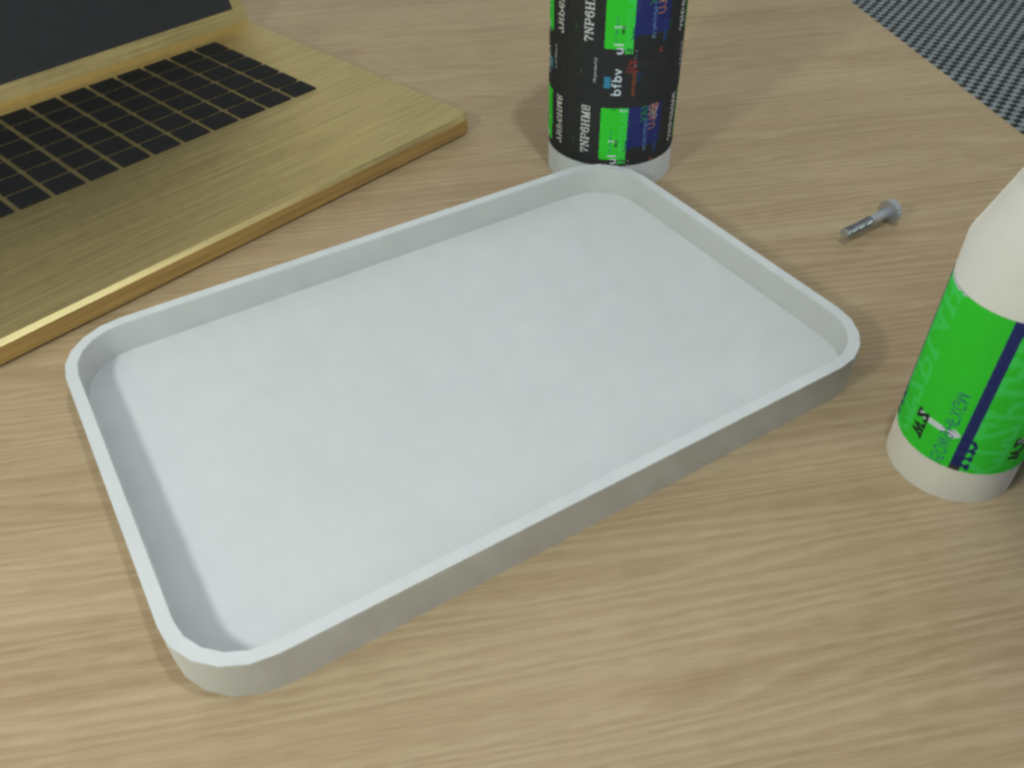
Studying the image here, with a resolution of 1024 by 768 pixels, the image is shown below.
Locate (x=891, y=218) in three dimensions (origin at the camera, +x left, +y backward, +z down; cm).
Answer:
(-19.0, -44.1, -8.3)

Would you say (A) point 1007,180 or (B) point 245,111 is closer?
(A) point 1007,180

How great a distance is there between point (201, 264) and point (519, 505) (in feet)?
0.705

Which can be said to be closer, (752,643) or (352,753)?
(352,753)

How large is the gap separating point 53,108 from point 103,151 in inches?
2.89

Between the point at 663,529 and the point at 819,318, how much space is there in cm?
12.9

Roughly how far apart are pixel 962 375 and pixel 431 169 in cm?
30.7

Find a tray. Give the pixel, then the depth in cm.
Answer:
[432, 410], 34.7 cm

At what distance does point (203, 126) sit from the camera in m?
0.510

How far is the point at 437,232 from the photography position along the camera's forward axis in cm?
42.9

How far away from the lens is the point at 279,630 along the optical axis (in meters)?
0.275

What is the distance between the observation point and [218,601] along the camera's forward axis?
0.284 m

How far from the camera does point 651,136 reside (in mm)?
456

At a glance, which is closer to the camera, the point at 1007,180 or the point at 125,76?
the point at 1007,180

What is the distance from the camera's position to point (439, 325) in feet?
1.266

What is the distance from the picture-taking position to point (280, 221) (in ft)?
1.471

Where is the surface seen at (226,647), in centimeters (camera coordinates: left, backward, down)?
(8.8, -27.1, 8.1)

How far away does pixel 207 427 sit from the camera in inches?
13.46
